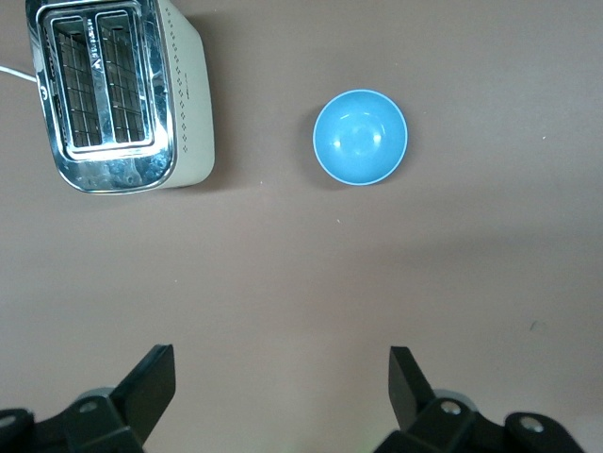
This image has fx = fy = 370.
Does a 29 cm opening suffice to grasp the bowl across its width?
Yes.
